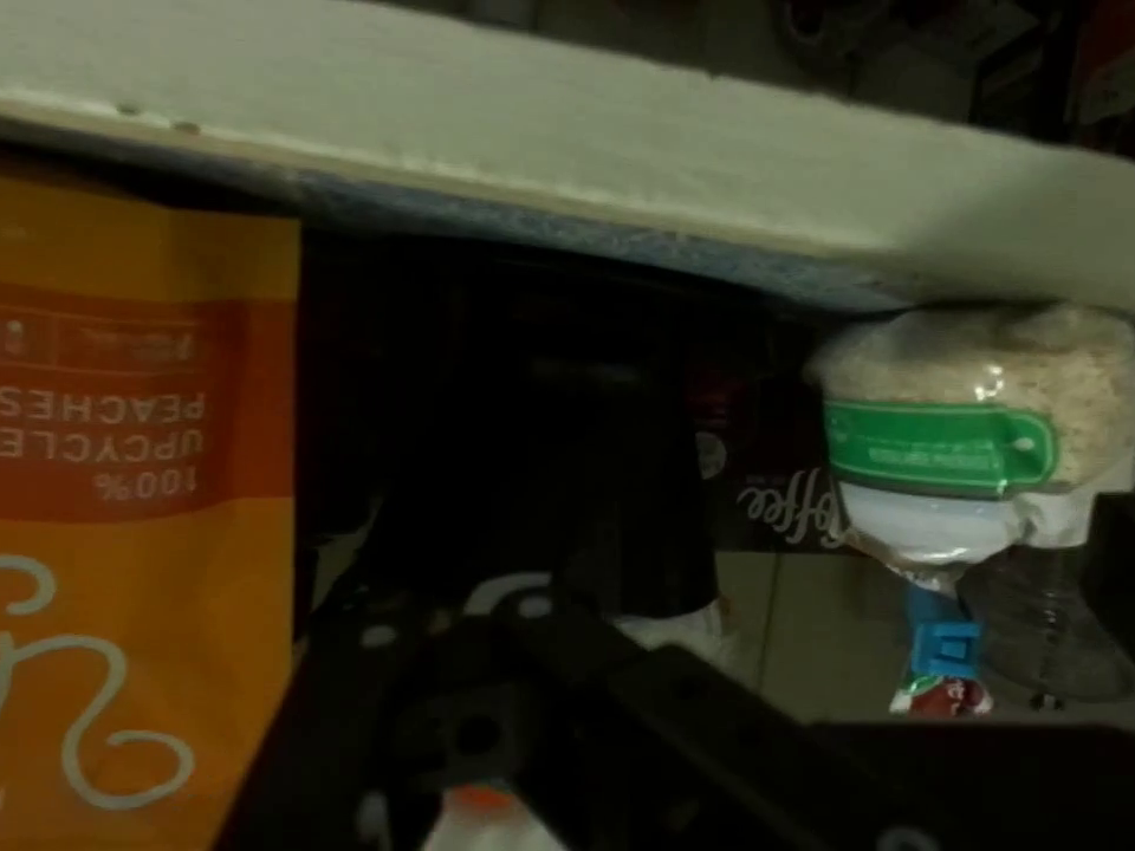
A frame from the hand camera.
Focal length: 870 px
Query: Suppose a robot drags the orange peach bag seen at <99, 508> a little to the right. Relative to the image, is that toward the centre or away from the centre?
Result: toward the centre
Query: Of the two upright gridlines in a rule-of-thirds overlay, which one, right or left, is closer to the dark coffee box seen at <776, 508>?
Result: right
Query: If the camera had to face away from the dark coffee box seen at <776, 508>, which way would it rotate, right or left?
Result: left
